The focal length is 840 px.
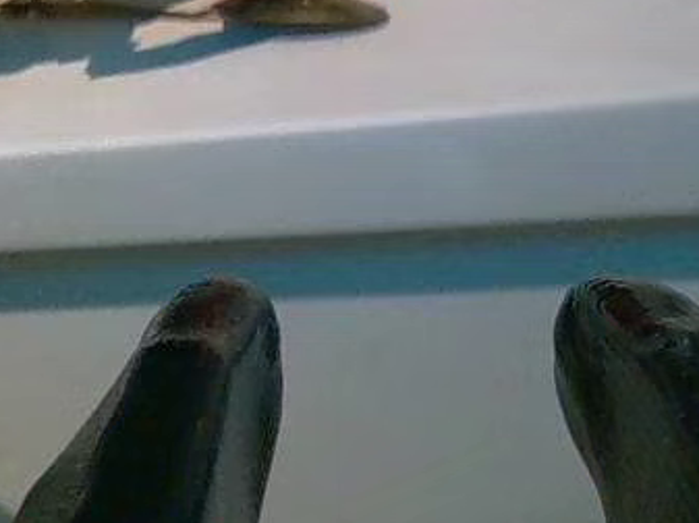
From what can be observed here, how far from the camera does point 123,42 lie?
0.30m

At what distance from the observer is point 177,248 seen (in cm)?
26.2

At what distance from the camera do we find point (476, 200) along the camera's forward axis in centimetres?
22.4

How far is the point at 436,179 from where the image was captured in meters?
0.22

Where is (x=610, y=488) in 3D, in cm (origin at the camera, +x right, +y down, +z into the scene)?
(2.8, 2.4, 9.1)

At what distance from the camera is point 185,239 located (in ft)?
0.82

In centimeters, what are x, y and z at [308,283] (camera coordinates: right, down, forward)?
(-1.3, 0.7, 26.6)

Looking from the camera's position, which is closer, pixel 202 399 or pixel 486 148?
pixel 202 399

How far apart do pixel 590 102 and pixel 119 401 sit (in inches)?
6.36

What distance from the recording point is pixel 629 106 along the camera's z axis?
20.3cm

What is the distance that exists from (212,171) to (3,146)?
67mm

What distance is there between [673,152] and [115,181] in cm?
15.2

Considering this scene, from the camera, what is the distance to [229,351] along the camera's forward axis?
3.19 inches

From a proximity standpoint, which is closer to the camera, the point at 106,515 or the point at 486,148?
the point at 106,515

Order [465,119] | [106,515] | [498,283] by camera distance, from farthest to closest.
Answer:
[498,283], [465,119], [106,515]

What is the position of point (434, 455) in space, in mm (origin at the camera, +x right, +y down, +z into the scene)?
(32, 71, 311)

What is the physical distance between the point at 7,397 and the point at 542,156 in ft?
0.77

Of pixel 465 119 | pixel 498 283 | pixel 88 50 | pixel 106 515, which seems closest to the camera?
pixel 106 515

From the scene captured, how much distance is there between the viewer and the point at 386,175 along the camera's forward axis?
0.22 m

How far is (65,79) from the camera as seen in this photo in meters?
0.28

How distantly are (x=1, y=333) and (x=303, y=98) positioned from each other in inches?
6.01

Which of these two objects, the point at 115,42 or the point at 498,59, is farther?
the point at 115,42
